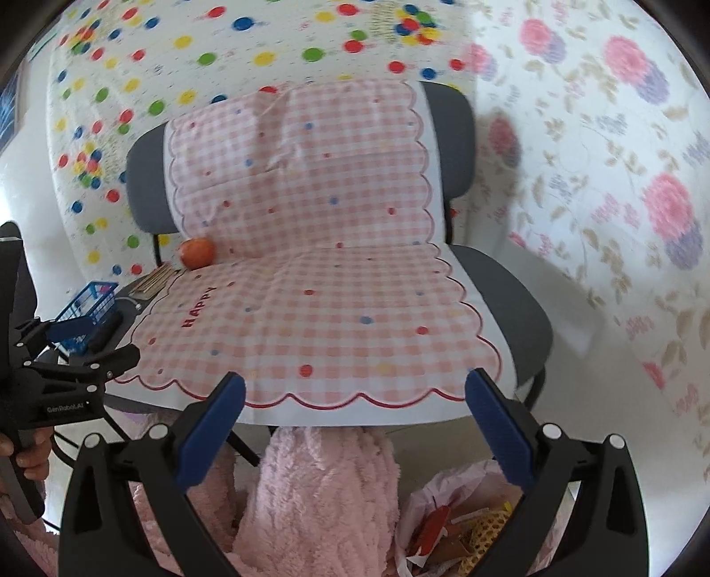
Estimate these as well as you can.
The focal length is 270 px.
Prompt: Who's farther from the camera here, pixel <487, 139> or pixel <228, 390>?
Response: I'd go with pixel <487, 139>.

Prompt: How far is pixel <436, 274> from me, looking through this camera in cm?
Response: Estimated at 43.6 centimeters.

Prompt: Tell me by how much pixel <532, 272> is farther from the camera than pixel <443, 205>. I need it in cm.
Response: Just about 8.0 centimeters.

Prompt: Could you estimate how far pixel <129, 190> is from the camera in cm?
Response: Looks like 46.4 centimeters.

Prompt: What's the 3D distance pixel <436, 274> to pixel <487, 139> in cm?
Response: Estimated: 53.0 centimeters.

